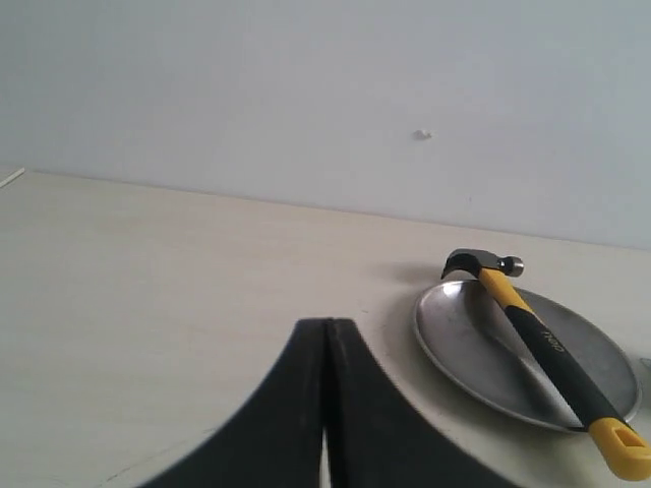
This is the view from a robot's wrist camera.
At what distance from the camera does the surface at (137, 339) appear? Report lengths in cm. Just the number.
41
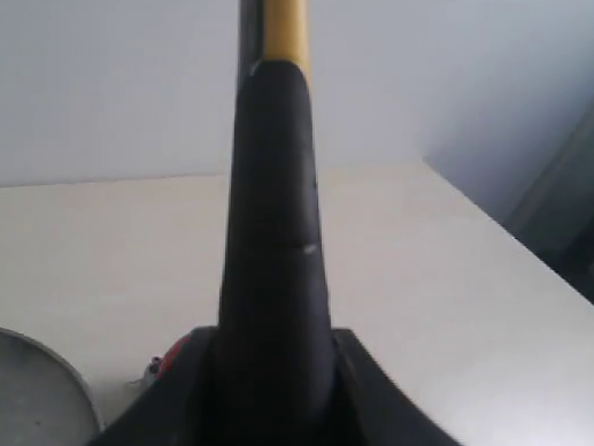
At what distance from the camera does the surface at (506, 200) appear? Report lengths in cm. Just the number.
130
